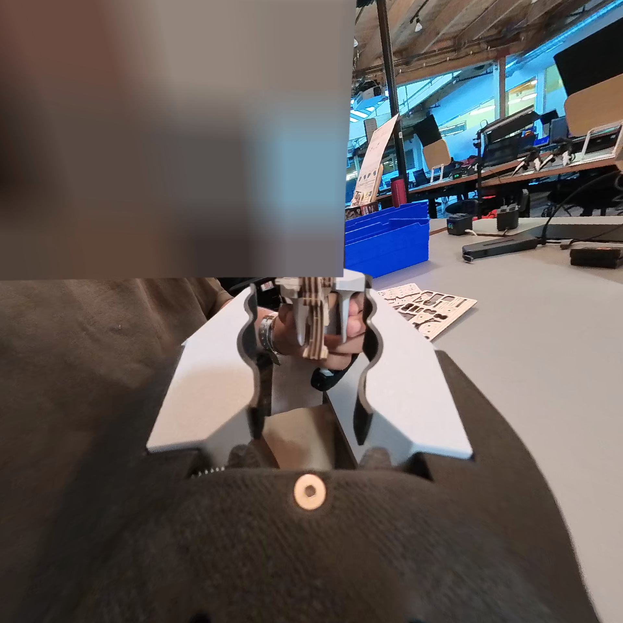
The camera sees the spot at pixel (426, 139) at a depth of 2586 millimeters.
The range from the camera to the spot at pixel (610, 106) is 1344 millimeters.
The range from the camera to the spot at pixel (186, 450) is 61 millimeters.
The spot at pixel (129, 296) is at a depth of 220 millimeters.
The distance between the camera and the spot at pixel (212, 412) comes out to 69 millimeters.
The depth gap between the spot at pixel (107, 420) and the farther spot at pixel (116, 294) is 47 millimeters.
The direct distance between the spot at pixel (212, 412) and the spot at pixel (116, 294) works out to 196 millimeters.
The spot at pixel (107, 420) and the spot at pixel (426, 139) sit about 3258 millimeters from each other.
